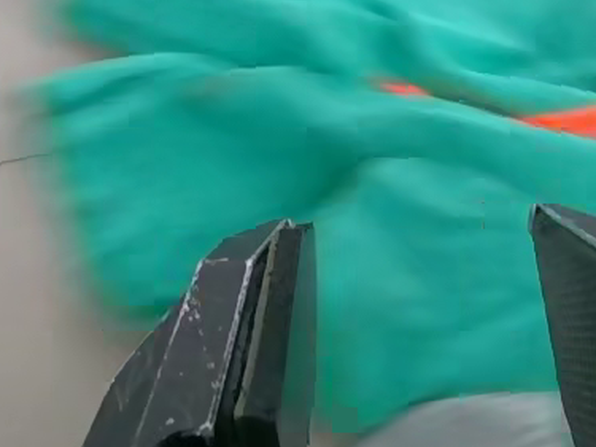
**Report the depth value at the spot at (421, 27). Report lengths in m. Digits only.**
0.269

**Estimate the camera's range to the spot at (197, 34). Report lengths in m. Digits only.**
0.222

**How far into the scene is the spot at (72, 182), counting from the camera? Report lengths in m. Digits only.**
0.175

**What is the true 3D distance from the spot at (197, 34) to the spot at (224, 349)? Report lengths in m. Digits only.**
0.180

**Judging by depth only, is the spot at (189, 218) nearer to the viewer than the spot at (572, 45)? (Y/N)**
Y

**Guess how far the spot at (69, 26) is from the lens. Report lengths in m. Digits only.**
0.227

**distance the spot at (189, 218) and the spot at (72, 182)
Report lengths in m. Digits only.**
0.033

